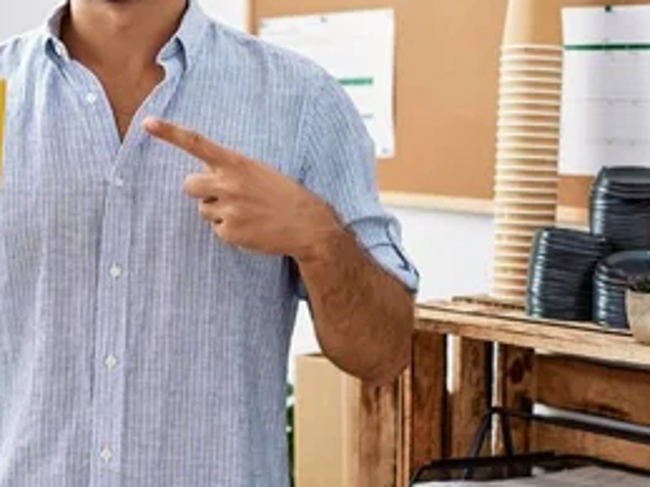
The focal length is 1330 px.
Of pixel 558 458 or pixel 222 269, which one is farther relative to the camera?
pixel 558 458

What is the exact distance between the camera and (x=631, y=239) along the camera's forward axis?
65.6 inches

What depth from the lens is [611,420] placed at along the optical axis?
74.2 inches

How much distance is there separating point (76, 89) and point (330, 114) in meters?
0.26

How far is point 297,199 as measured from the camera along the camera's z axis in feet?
3.81

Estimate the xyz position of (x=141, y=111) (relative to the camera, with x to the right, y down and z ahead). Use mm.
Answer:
(-182, -131, 1311)

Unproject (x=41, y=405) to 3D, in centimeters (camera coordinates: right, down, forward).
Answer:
(-27, 16, 127)

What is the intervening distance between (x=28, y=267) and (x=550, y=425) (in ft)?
3.07

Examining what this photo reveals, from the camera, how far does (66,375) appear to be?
127 cm

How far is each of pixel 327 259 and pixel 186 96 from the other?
0.24 m

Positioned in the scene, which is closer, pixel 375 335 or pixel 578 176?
pixel 375 335

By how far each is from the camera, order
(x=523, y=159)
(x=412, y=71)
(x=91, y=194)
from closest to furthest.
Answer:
(x=91, y=194) < (x=523, y=159) < (x=412, y=71)

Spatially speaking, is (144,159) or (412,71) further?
(412,71)

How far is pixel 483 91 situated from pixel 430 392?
18.7 inches

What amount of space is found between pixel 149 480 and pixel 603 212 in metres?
0.71

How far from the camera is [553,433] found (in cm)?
195

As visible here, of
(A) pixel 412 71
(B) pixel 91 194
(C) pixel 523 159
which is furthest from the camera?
(A) pixel 412 71

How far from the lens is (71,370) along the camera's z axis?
127 centimetres

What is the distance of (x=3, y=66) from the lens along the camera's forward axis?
139cm

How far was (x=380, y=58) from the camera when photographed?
2.18m

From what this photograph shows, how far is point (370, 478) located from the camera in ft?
5.83

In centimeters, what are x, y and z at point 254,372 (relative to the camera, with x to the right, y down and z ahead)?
(-7, 13, 132)

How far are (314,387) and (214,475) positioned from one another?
621 mm
